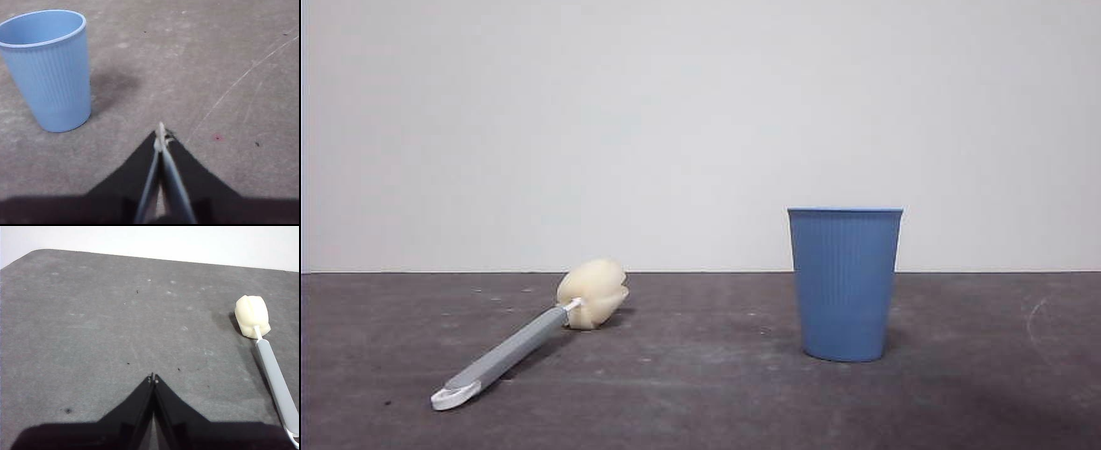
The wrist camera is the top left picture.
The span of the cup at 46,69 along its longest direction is 12.0 centimetres.
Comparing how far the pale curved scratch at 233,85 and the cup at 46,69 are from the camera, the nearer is the cup.
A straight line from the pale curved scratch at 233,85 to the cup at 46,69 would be 21.4 centimetres long.
